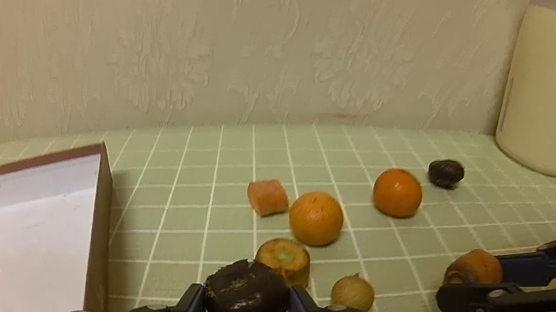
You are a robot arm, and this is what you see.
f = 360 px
If the small orange fruit @ [398, 194] were turned to face the dark brown fruit @ [245, 294], would it be facing to the left or right in the photo?
left
Taking the top-left corner as the origin, which would have the minimum y pixel coordinate, the small orange fruit @ [398, 194] or the dark brown fruit @ [245, 294]?
the small orange fruit
